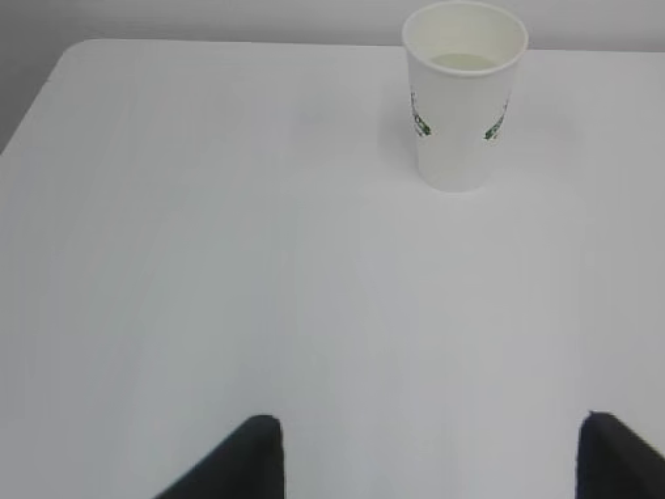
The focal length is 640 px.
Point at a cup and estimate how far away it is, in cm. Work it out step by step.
Position in the image: (464, 46)
Edge pixels: (410, 81), (506, 109)
Apparent span = √((506 − 410)² + (109 − 81)²) = 100 px
True span ≈ 6.9 cm
Distance from the camera = focal length × true span / apparent span = 640 × 6.9 / 100 = 44.2 cm
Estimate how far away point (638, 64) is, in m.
0.626
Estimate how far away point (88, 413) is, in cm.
37.7
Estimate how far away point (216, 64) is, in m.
0.610
